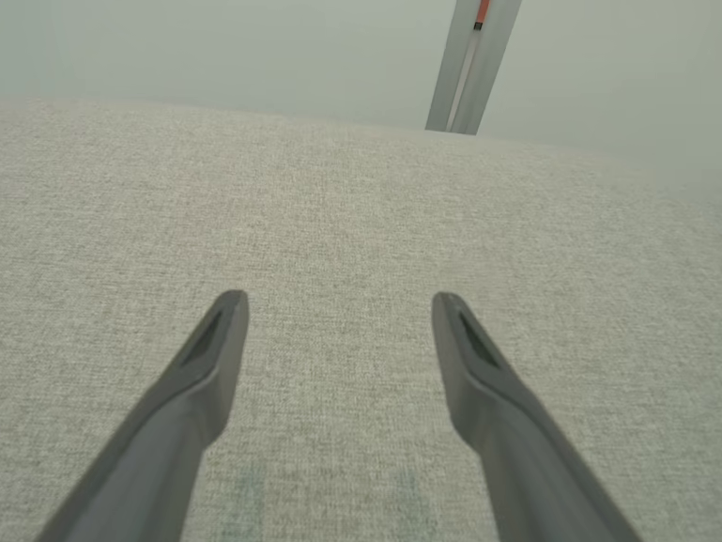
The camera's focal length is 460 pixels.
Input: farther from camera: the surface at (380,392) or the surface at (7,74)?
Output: surface at (7,74)
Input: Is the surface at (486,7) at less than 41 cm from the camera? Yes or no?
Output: No
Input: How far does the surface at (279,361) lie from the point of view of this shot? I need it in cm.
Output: 16.9
